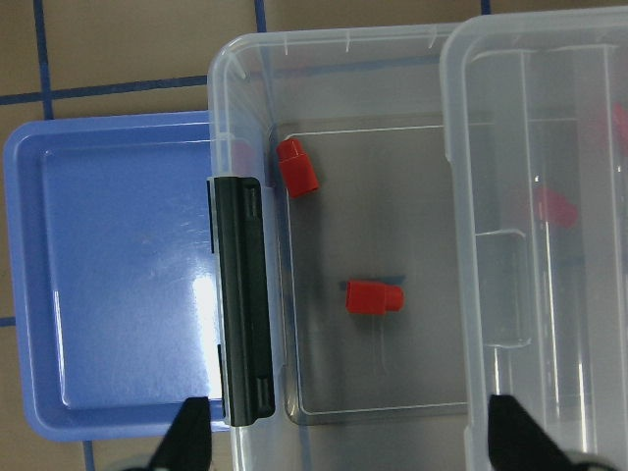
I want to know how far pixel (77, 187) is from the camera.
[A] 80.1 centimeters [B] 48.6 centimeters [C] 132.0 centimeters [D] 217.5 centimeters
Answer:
B
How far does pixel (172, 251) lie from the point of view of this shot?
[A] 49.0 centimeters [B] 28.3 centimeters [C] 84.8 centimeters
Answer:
A
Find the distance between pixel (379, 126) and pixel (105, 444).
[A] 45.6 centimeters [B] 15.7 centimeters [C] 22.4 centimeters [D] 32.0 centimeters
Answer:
A
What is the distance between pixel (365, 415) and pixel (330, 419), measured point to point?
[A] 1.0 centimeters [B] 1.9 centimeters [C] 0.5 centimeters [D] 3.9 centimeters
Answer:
D
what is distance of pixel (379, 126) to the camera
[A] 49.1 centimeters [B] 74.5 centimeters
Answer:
A
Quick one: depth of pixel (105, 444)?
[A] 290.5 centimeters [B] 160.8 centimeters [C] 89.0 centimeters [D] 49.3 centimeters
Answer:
D
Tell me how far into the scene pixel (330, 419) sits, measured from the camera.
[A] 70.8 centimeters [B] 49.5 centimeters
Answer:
B
